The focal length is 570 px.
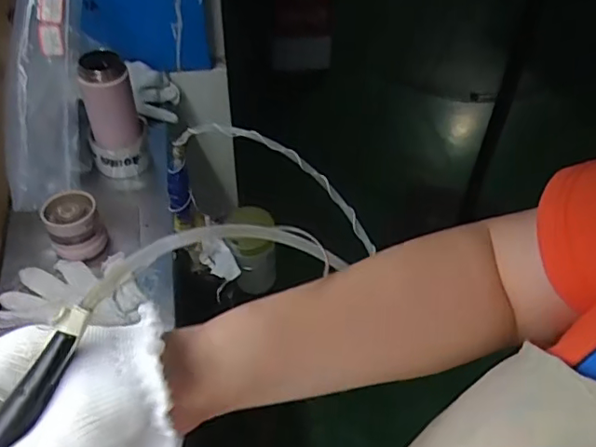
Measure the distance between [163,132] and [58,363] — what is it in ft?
2.552

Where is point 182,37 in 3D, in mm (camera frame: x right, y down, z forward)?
(-202, -326, 1010)

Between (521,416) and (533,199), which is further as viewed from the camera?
(533,199)

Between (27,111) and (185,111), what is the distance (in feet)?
1.222

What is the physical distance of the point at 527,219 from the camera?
346mm

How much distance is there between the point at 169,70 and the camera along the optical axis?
1.061 m

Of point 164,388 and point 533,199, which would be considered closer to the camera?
point 164,388

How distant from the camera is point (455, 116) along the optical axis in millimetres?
2053

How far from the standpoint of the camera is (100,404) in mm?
228

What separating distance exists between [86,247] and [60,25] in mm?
282

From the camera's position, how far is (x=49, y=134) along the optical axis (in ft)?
2.604

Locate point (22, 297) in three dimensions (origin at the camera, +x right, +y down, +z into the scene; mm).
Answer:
(-337, 91, 711)

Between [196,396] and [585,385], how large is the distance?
0.517 ft

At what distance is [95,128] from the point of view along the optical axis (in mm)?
812

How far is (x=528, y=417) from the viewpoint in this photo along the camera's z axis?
0.706 feet

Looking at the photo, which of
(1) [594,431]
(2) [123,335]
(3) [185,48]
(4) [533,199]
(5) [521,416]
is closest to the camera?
(1) [594,431]

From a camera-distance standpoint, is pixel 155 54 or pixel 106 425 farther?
pixel 155 54

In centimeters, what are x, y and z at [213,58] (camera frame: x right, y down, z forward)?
(-16.0, -31.5, 109.2)

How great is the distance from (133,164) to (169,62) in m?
0.278

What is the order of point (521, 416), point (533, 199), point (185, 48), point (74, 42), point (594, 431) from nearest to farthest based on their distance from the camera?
point (594, 431) < point (521, 416) < point (74, 42) < point (185, 48) < point (533, 199)

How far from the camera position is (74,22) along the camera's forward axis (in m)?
0.745

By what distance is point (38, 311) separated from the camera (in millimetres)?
698

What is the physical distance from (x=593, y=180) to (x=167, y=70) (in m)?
0.909
